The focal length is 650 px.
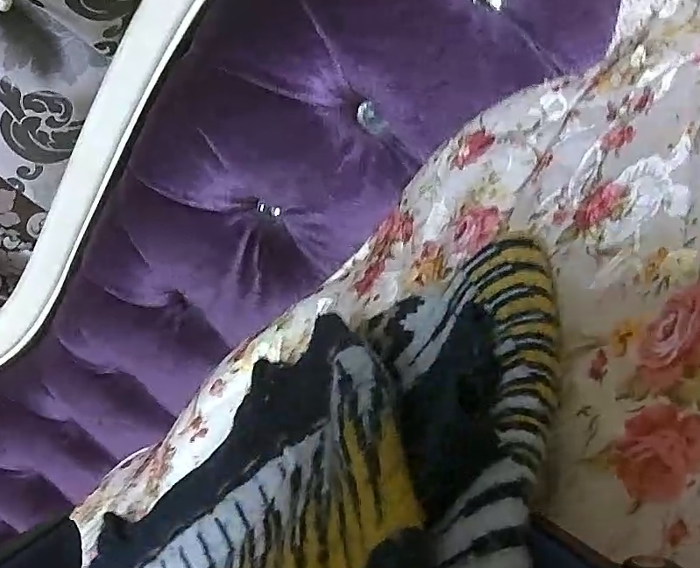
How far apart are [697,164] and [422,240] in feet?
0.466

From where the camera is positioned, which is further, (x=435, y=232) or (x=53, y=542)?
(x=435, y=232)

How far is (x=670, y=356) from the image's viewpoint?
139 mm

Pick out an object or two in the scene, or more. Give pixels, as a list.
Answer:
- sweater (331, 500)

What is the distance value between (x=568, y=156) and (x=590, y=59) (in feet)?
0.316

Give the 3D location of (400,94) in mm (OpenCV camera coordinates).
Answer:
(27, -98, 328)

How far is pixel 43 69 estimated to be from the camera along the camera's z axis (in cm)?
38.2

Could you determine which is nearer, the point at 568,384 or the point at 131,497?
the point at 568,384

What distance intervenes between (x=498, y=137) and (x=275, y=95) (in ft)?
0.408

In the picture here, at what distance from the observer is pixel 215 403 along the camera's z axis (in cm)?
36.1

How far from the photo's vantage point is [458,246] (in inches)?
10.27

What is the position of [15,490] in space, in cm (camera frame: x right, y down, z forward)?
(-32.7, 19.6, 55.9)

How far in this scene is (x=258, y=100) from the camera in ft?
1.131

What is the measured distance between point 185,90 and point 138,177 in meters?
0.067

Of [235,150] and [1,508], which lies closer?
[235,150]

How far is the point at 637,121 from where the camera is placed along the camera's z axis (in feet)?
0.696

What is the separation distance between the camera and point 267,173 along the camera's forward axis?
36.3 centimetres

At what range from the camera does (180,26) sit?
0.357 metres
